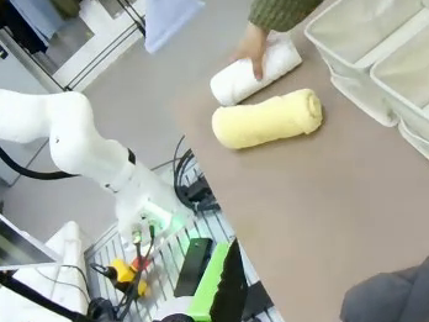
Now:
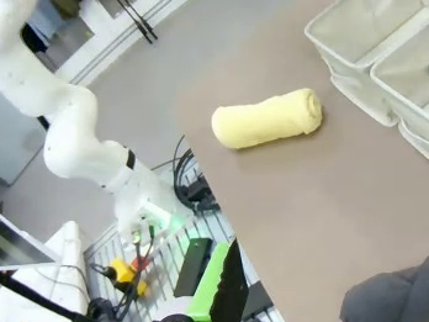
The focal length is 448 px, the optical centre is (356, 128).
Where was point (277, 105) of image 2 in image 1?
[278, 105]
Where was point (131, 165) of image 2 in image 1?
[132, 165]
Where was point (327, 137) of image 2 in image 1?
[327, 137]
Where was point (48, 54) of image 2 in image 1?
[48, 55]
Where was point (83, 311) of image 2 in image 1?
[83, 311]
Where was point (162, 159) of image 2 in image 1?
[162, 159]
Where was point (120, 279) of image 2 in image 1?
[120, 279]
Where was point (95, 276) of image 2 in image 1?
[95, 276]
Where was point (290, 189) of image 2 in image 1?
[290, 189]
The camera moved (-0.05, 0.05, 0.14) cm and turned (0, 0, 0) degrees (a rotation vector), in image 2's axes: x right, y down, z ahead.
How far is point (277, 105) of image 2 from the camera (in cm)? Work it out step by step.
Same point in image 1: (278, 105)
Lens distortion: small
Corrected for the turn = (278, 105) rotated by (0, 0, 0) degrees = (278, 105)
Disparity in x = 278 - 277 = 1 px, too small to triangulate
Estimated depth ≈ 81.8 cm
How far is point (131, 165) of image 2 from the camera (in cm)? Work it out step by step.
Same point in image 1: (132, 165)
Lens distortion: too large to triangulate
Estimated depth ≈ 97.1 cm
